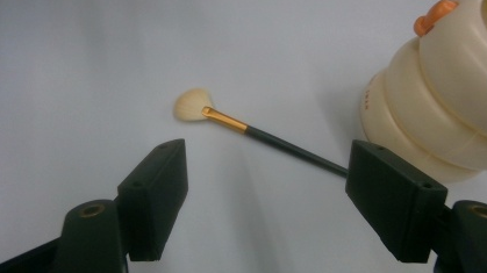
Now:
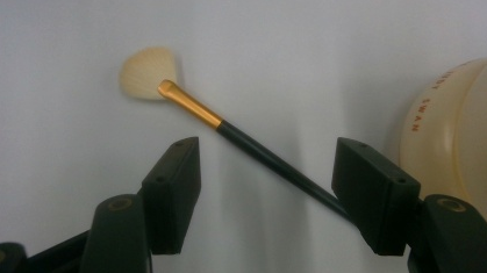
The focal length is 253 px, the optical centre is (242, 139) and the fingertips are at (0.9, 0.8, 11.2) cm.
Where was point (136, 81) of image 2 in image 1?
[187, 110]
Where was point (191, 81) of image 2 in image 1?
[222, 105]
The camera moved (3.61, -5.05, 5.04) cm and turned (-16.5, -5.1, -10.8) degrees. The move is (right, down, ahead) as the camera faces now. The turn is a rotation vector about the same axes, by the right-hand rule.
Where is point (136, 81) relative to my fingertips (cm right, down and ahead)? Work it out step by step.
Match in image 1: (187, 110)
Lens distortion: small
With the camera's turn undone = (187, 110) rotated by (16.5, 5.1, 10.8) degrees = (221, 24)
Disparity in x = 221 − 136 = 85 px
Pixels from centre = 221 − 242 = -21 px
Depth = (focal length × move right − pixels from centre × move ahead) ÷ disparity = (253 × 3.61 − (-21) × 5.04) ÷ 85 = (913.33 − (-105.84)) ÷ 85 = 1019.17 ÷ 85 = 12.0 cm
Right of the camera = (x − centre x) × depth ÷ focal length = (136 − 242) × 12.0 ÷ 253 = -5.0 cm
Down from the camera = (y − centre y) × depth ÷ focal length = (81 − 139) × 12.0 ÷ 253 = -2.8 cm
From the fingertips = (right, down, depth) − fingertips = (-5.0, -2.8, 12.0) − (0.9, 0.8, 11.2) = (-5.9, -3.6, 0.8) cm
Between the fingers? no
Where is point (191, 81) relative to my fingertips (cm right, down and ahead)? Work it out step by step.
Match in image 1: (222, 105)
Lens distortion: small
With the camera's turn undone = (222, 105) rotated by (16.5, 5.1, 10.8) degrees = (258, 25)
Disparity in x = 258 − 191 = 67 px
Pixels from centre = 258 − 242 = 16 px
Depth = (focal length × move right − pixels from centre × move ahead) ÷ disparity = (253 × 3.61 − 16 × 5.04) ÷ 67 = (913.33 − 80.64) ÷ 67 = 832.69 ÷ 67 = 12.4 cm
Right of the camera = (x − centre x) × depth ÷ focal length = (191 − 242) × 12.4 ÷ 253 = -2.5 cm
Down from the camera = (y − centre y) × depth ÷ focal length = (81 − 139) × 12.4 ÷ 253 = -2.8 cm
From the fingertips = (right, down, depth) − fingertips = (-2.5, -2.8, 12.4) − (0.9, 0.8, 11.2) = (-3.4, -3.6, 1.2) cm
Between the fingers? no
